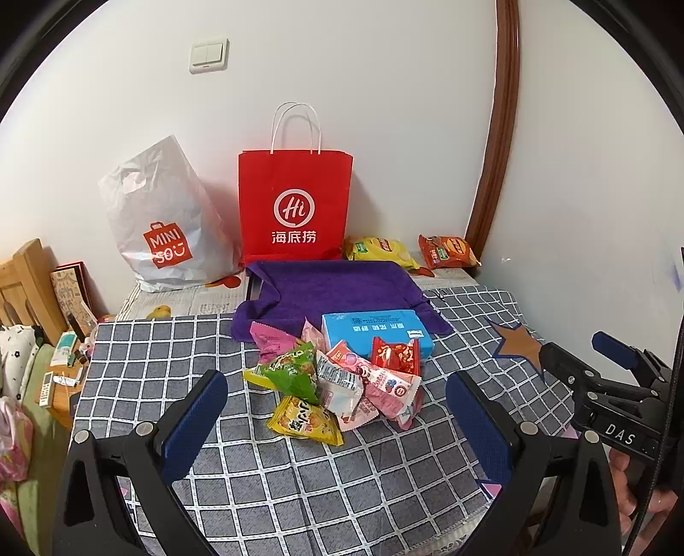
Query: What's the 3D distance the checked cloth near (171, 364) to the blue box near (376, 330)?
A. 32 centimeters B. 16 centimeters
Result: A
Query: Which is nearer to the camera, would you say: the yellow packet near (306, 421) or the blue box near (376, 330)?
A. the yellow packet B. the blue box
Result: A
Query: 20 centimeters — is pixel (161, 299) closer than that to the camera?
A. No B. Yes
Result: A
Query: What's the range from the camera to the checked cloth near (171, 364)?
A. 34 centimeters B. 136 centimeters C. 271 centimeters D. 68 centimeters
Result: A
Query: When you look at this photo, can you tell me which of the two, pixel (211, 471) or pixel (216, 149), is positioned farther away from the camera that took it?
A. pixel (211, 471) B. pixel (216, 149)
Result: B
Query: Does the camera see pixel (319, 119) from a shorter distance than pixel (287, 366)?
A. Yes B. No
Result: B
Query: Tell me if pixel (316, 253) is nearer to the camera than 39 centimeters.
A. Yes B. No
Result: B
